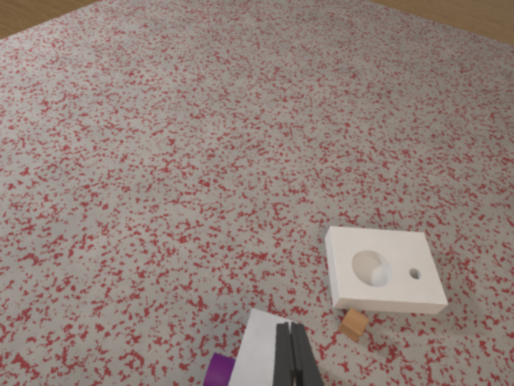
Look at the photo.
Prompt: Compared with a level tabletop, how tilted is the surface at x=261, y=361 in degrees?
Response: 0°

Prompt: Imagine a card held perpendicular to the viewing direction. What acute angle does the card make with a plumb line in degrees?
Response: 49°

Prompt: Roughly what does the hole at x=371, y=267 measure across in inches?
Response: 1.7 inches

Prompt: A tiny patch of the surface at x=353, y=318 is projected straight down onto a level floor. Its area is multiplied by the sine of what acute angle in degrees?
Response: 90°

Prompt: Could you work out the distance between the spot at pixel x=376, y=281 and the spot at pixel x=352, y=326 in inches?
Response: 2.6 inches

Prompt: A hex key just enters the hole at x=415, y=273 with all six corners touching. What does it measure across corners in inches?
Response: 0.5 inches

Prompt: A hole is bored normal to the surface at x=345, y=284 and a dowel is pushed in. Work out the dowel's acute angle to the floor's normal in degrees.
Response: 0°

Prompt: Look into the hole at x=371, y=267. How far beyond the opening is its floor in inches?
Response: 0.5 inches

